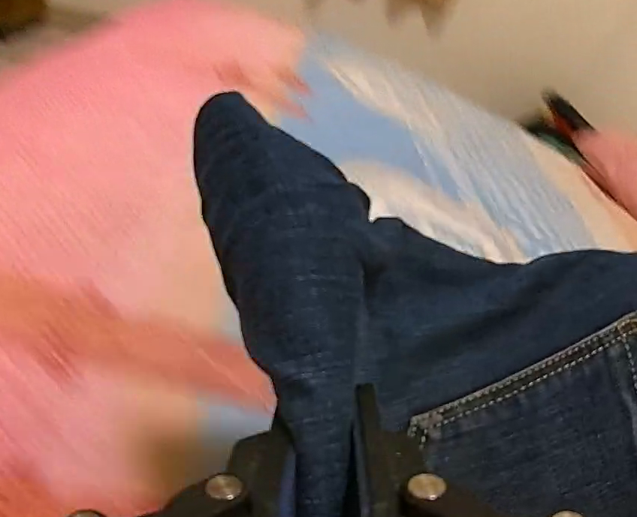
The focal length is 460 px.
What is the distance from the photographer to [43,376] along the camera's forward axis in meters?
0.21

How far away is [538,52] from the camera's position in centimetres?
200.3

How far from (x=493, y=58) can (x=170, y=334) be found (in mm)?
2290

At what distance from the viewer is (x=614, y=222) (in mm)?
1170

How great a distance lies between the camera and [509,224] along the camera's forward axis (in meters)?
0.71

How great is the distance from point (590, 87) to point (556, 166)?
1.25 m

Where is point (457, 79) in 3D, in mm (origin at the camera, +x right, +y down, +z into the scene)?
(703, -918, 2141)

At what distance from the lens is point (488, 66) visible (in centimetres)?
208.1

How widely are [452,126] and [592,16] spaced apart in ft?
5.42

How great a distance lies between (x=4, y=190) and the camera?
11.42 inches

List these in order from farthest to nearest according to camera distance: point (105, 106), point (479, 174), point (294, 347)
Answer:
point (479, 174), point (105, 106), point (294, 347)

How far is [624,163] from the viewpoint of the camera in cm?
131.7

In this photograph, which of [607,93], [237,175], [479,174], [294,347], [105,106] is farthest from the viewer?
[607,93]

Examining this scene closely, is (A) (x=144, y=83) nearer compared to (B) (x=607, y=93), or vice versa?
(A) (x=144, y=83)

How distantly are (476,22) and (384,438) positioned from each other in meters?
2.33

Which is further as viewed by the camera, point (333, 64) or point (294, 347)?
point (333, 64)

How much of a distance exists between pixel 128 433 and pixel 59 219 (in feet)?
0.56

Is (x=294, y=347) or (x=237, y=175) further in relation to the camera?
(x=237, y=175)

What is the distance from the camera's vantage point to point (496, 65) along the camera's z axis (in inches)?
81.70

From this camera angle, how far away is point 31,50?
1.53 meters

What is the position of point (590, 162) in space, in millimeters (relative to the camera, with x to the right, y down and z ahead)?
(1009, -371, 1473)

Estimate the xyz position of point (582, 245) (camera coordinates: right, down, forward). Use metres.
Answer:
(0.544, -0.032, 0.835)

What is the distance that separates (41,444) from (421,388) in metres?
0.19
